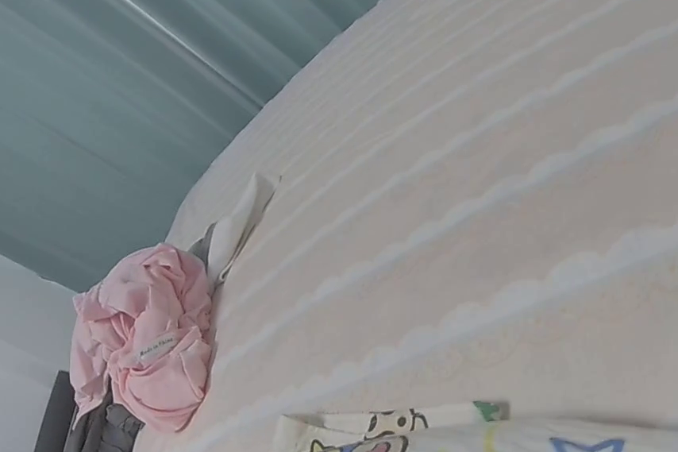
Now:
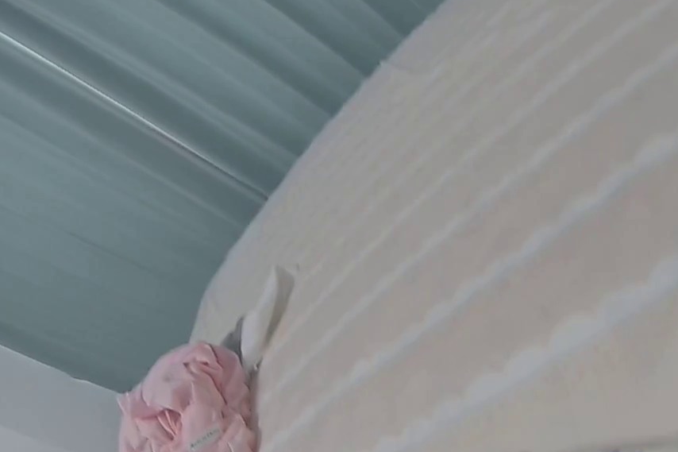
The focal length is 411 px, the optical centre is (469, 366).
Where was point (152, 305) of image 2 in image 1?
[129, 208]
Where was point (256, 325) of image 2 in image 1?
[228, 233]
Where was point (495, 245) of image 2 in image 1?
[501, 168]
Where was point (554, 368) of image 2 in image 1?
[550, 308]
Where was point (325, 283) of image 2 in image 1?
[307, 195]
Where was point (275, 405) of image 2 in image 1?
[234, 319]
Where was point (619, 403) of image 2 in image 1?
[622, 357]
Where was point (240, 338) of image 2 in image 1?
[209, 246]
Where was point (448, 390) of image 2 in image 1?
[423, 319]
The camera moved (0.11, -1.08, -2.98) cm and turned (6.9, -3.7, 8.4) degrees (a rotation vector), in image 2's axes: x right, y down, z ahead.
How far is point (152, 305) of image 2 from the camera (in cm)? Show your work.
In image 1: (129, 208)
Lens distortion: too large to triangulate
Estimated depth ≈ 165.3 cm
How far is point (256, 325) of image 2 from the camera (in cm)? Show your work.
In image 1: (228, 233)
Lens distortion: too large to triangulate
Estimated depth ≈ 53.7 cm
